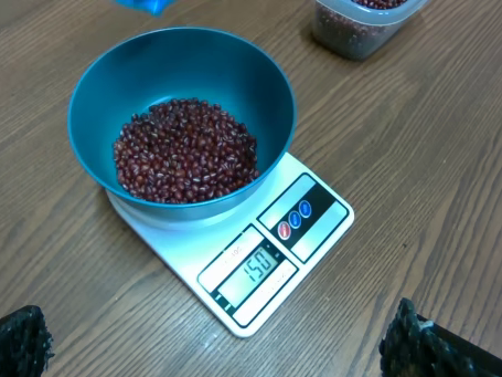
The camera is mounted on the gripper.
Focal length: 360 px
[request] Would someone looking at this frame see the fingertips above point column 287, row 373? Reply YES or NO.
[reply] YES.
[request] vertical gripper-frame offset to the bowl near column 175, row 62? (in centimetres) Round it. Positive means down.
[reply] -4
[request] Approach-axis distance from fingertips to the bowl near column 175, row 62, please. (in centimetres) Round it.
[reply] 27
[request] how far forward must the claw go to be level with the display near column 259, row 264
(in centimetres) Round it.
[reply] 17
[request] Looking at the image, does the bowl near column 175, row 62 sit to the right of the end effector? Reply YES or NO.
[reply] NO.
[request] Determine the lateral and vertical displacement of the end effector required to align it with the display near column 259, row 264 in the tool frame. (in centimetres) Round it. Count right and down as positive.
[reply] [3, 11]
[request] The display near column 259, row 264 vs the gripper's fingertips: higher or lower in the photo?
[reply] Higher.
